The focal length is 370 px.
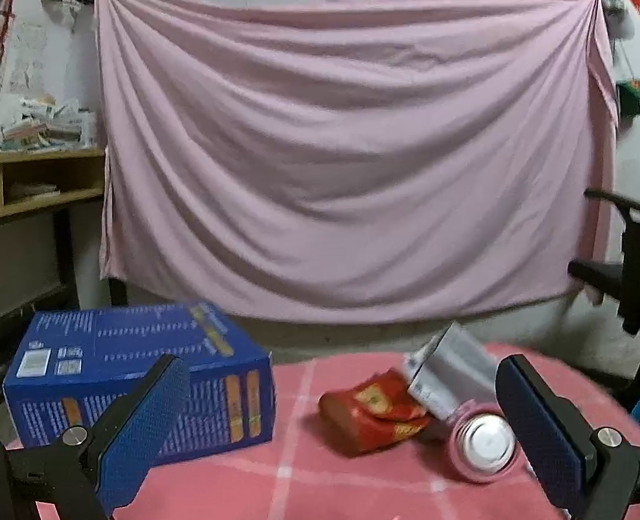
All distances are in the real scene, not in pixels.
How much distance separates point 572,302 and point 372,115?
972 millimetres

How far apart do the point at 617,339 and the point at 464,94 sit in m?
1.150

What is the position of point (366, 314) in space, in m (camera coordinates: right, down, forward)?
(0.143, 0.170, 1.130)

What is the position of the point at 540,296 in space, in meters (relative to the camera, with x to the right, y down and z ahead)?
(0.757, 0.131, 1.098)

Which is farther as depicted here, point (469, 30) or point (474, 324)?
point (474, 324)

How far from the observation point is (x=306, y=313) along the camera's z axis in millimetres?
1133

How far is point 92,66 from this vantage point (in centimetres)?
102.6

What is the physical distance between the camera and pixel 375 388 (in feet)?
0.849

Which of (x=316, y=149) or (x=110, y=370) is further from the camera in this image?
(x=316, y=149)

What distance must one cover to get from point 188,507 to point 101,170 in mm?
1144

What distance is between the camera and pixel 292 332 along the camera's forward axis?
123.2cm

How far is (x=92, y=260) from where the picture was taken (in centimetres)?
122.8

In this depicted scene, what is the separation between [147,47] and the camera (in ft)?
3.117

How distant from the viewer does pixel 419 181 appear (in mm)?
1035

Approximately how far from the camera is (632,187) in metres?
0.963

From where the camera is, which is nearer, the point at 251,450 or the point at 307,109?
the point at 251,450

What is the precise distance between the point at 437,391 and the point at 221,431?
0.498 ft

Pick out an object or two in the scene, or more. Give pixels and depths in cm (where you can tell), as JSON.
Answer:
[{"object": "pink can", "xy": [483, 444], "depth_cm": 19.9}, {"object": "silver-white packet", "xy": [447, 366], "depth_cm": 24.2}, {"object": "crumpled red wrapper", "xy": [375, 411], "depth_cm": 23.2}, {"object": "blue cardboard box", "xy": [134, 373]}]
